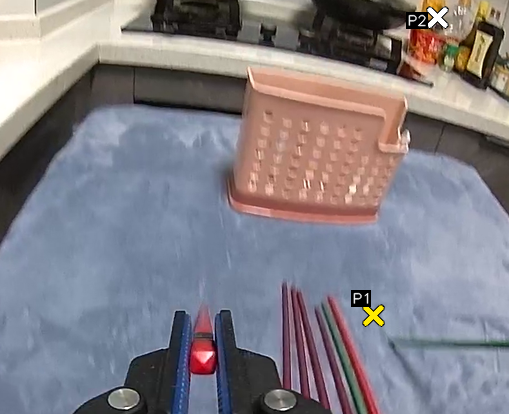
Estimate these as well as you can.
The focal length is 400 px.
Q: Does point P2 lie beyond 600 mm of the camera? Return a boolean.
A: True
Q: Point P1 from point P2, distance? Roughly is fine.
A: The distance is about 1272 mm.
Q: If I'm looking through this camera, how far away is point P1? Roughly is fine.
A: I'd say 363 mm.
